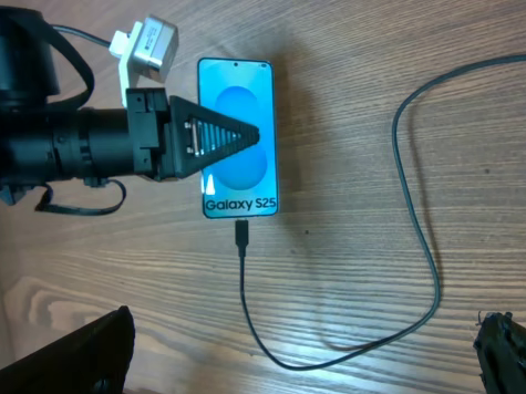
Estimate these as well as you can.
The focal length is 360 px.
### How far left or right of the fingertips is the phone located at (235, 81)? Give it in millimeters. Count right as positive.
-67

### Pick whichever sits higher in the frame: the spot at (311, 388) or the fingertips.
the fingertips

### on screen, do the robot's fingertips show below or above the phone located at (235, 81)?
below

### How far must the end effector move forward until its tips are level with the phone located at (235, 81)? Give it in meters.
0.268

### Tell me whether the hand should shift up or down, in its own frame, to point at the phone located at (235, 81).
up

